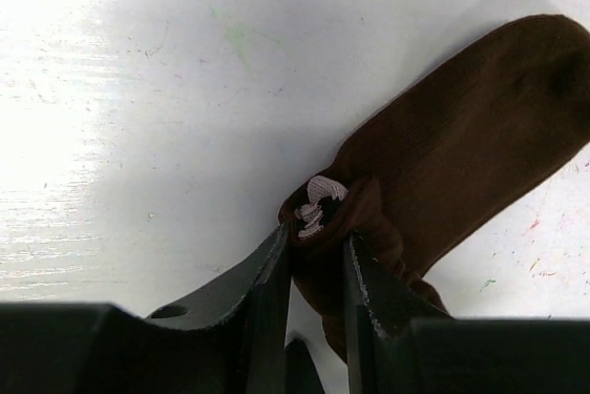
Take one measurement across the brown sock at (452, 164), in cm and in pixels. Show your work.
Real size: about 15.5 cm
Opposite edges: (312, 305), (586, 30)
Apparent size = sqrt((586 - 312)^2 + (305 - 30)^2) = 388 px
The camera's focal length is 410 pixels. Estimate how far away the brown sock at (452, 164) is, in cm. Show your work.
Distance from the camera = focal length * real size / apparent size = 410 * 15.5 / 388 = 16.4 cm
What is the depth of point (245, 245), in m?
0.160
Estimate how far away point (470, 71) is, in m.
0.157
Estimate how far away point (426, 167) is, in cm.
16.7
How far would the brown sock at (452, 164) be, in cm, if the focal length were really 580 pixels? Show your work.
Distance from the camera = focal length * real size / apparent size = 580 * 15.5 / 388 = 23.2 cm
